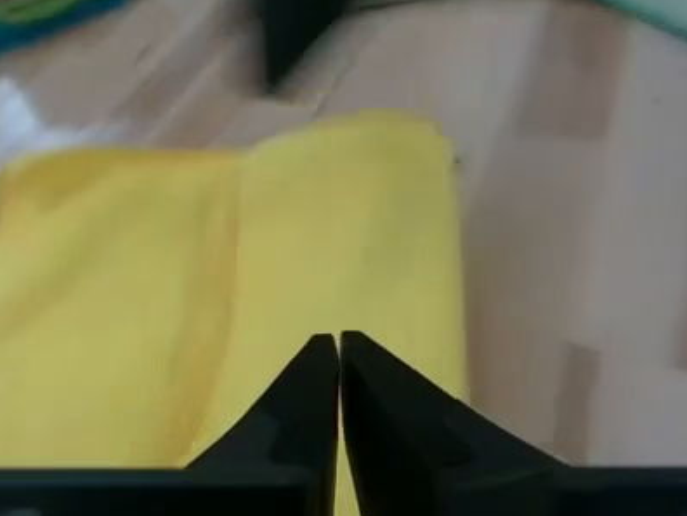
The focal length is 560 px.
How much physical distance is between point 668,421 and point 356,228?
0.376ft

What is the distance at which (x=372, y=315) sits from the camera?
0.192 m

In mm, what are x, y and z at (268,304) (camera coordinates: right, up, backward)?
(-28, -17, -202)

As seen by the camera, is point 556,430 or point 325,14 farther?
point 556,430

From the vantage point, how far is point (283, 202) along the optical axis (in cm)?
23.1

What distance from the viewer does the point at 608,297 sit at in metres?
0.195

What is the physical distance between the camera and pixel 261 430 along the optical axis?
2.59 inches

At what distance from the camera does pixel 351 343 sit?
10.0 centimetres

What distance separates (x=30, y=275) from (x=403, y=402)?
0.680 ft

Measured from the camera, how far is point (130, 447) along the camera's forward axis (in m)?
0.176

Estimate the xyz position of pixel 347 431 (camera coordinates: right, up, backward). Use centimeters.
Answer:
(0.0, -2.8, -9.1)

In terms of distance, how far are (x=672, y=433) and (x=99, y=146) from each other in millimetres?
276

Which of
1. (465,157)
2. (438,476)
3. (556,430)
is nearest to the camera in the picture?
(438,476)

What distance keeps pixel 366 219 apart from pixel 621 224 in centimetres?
9.2

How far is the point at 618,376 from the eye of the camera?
0.580ft

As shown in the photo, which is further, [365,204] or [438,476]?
[365,204]

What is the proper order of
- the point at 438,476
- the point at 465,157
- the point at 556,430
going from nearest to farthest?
1. the point at 438,476
2. the point at 556,430
3. the point at 465,157

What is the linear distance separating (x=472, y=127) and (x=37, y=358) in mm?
209

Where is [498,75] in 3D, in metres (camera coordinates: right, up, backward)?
(0.076, 0.090, -0.286)

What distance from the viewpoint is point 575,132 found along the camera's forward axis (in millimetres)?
251

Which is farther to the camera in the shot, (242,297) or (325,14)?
(242,297)

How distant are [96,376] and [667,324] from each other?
0.192 m

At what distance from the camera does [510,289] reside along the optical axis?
7.95 inches
